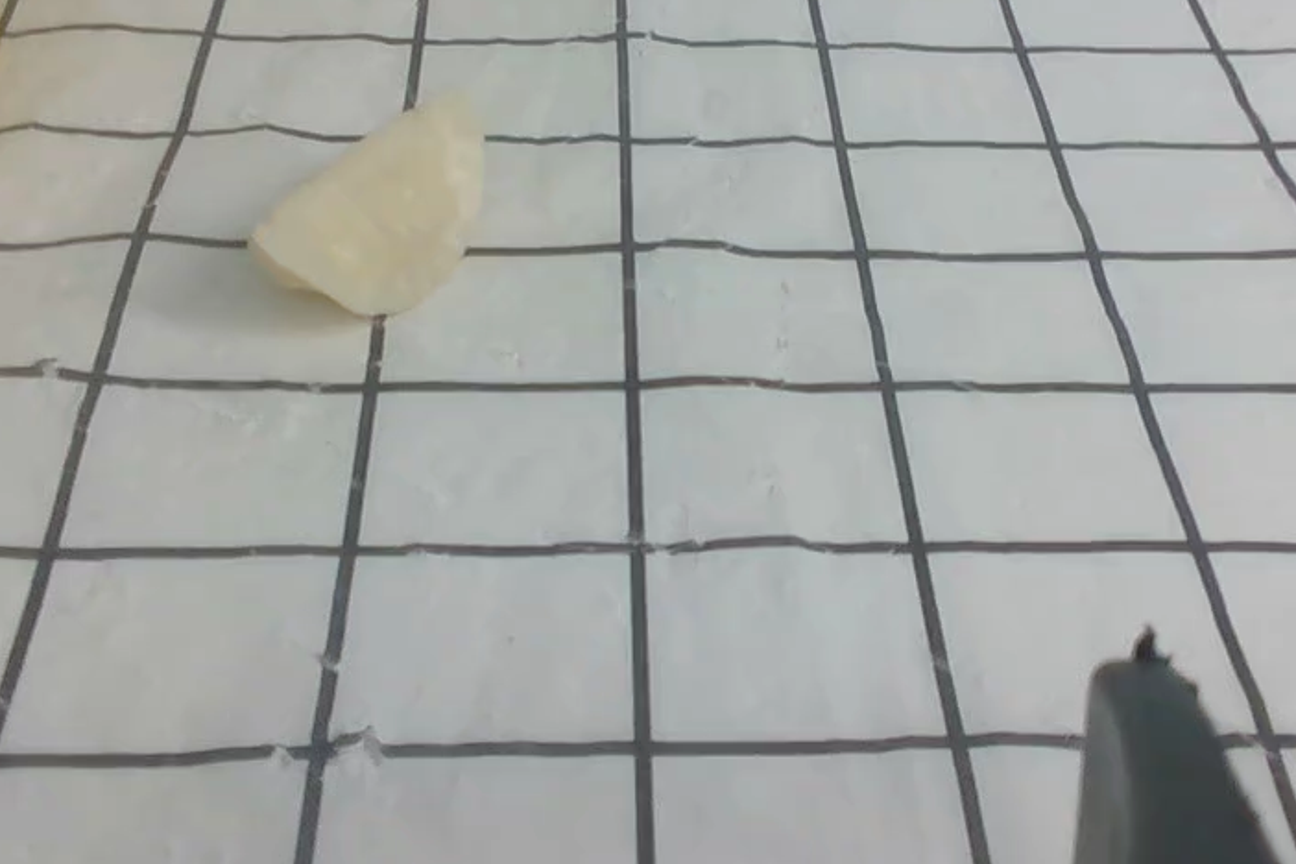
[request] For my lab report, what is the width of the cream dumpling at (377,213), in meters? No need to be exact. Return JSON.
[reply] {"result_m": 0.03}
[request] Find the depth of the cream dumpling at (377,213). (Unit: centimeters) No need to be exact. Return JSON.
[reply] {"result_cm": 32}
